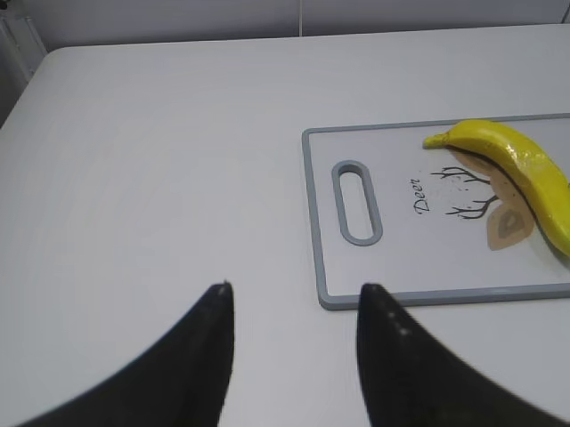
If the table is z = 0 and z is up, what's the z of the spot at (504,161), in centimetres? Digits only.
2.1

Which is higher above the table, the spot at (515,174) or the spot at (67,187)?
spot at (515,174)

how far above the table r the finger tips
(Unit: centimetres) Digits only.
23.2

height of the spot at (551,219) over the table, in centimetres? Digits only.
2.2

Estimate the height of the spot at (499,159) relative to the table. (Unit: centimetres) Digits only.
1.9

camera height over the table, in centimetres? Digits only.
34.4

